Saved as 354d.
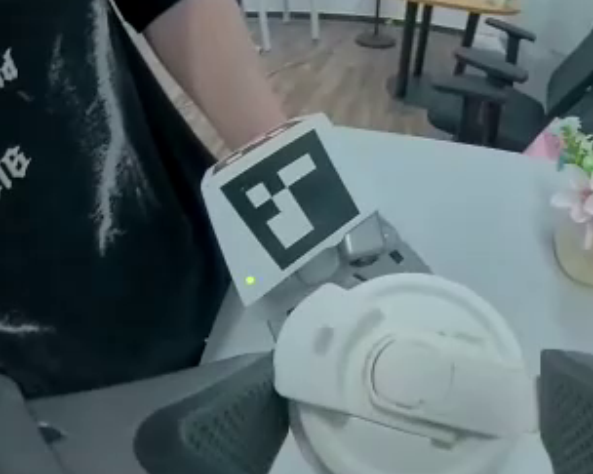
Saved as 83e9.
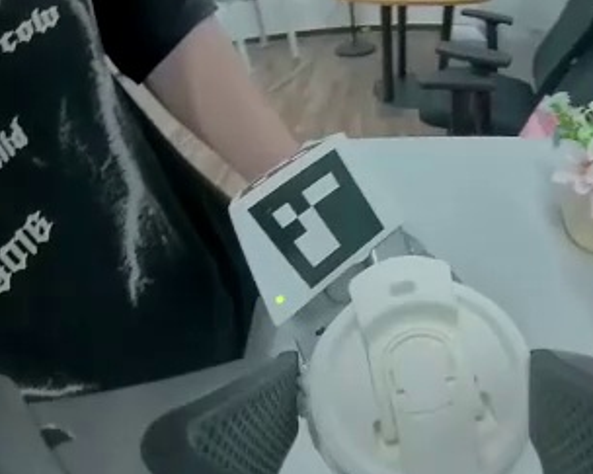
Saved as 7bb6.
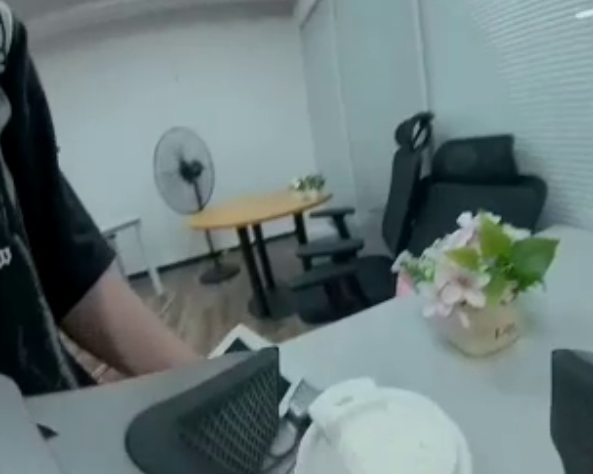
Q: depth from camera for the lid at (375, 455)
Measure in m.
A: 0.111
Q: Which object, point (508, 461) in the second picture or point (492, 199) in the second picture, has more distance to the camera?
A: point (492, 199) in the second picture
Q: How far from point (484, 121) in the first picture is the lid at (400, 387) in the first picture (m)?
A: 0.998
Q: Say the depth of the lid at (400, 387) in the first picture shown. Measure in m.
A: 0.079
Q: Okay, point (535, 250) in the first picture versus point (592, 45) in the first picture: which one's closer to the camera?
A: point (535, 250) in the first picture
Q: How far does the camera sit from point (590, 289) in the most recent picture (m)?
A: 0.374
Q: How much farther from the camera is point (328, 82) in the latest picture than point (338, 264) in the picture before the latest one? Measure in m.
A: 2.395
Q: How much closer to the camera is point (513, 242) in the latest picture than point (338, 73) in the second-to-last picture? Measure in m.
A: 2.159
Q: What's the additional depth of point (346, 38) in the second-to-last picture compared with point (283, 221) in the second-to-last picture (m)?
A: 2.841
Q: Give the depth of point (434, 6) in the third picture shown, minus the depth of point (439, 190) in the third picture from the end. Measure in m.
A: 0.609
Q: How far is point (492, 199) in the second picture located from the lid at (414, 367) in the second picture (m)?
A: 0.348
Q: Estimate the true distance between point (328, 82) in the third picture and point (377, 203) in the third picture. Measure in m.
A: 1.312
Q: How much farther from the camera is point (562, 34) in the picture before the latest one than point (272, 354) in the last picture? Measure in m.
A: 0.497
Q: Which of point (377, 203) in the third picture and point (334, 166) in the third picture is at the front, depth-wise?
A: point (377, 203) in the third picture
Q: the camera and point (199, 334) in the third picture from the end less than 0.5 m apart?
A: yes
